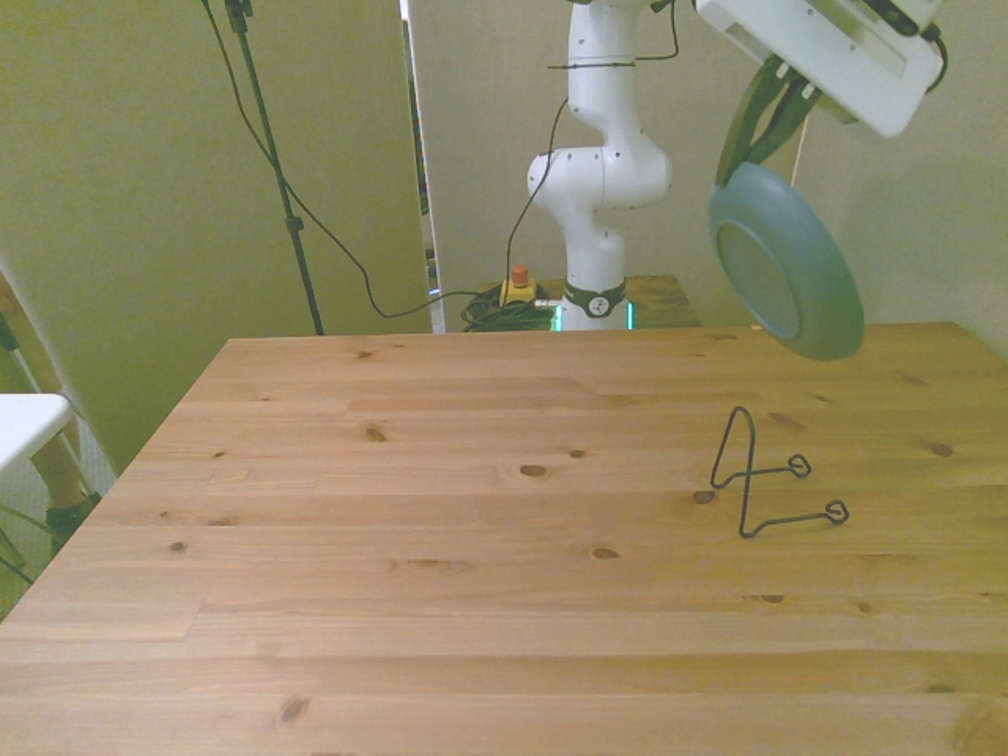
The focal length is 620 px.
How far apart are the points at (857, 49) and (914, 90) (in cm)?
5.9
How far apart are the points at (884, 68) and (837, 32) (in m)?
0.049
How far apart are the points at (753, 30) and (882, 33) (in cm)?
10.4
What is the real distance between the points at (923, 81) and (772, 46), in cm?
12.8
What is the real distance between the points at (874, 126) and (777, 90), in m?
0.089
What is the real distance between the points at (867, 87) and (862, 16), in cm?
5.2
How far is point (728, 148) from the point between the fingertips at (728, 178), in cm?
2.5
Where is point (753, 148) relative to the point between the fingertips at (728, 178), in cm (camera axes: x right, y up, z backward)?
1.8, 2.2, 0.7
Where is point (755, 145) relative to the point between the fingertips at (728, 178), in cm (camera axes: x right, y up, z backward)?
2.0, 2.5, 0.7
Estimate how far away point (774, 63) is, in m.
0.487
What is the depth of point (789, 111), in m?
0.496
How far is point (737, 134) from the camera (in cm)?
50.4
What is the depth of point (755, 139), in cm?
49.8
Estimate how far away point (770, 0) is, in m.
0.470
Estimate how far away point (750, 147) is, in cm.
49.9
